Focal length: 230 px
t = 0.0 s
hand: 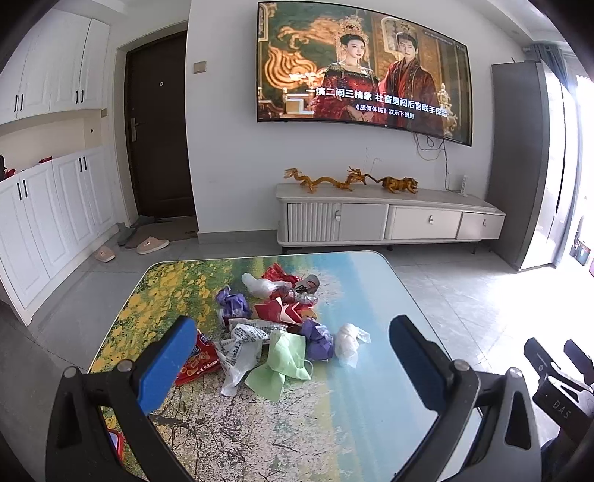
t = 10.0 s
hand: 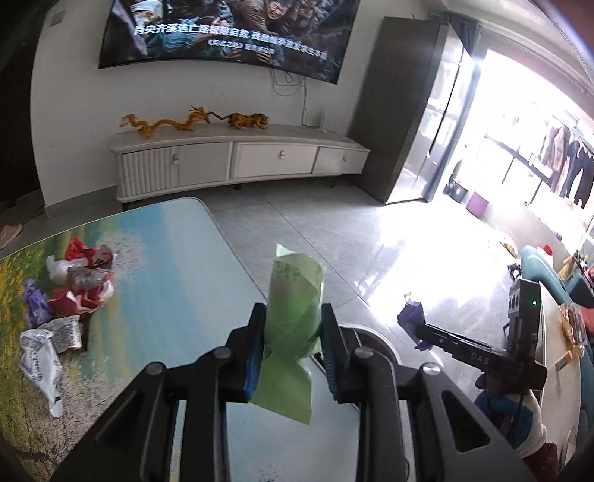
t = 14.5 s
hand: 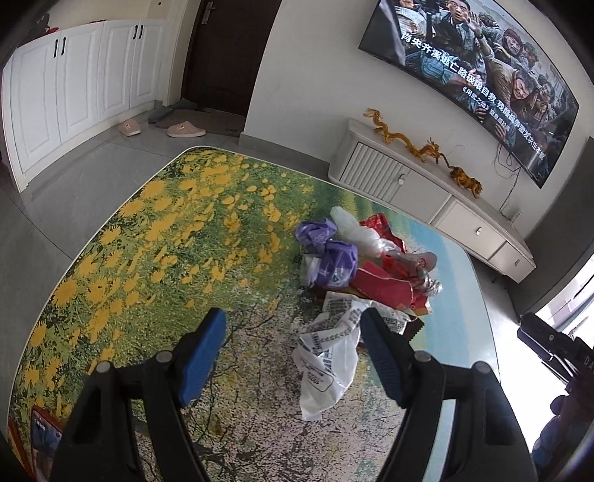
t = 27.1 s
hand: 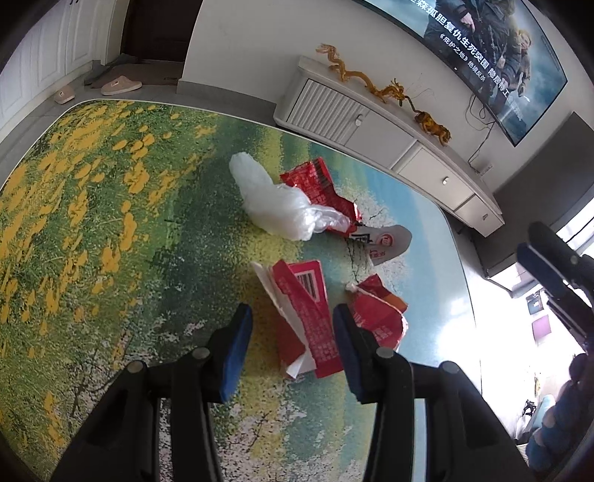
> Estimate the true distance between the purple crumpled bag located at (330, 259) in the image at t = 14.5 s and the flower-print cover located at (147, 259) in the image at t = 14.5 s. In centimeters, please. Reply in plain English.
The distance is about 17.7cm.
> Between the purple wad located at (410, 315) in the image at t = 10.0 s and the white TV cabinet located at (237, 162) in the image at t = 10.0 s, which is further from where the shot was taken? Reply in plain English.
I think the white TV cabinet.
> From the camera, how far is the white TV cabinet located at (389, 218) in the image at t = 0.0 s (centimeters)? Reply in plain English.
It's 128.1cm away.
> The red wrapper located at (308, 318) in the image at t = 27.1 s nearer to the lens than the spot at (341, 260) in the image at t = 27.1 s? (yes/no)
yes
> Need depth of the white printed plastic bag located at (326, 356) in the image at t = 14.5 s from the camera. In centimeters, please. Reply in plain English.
Roughly 13.9cm.
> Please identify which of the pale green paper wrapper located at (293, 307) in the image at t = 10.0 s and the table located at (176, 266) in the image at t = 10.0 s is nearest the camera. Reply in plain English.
The pale green paper wrapper.
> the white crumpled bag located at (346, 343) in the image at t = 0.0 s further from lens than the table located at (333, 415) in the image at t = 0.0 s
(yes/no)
yes
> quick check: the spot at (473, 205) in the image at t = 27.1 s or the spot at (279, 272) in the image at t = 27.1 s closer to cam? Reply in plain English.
The closer one is the spot at (279, 272) in the image at t = 27.1 s.
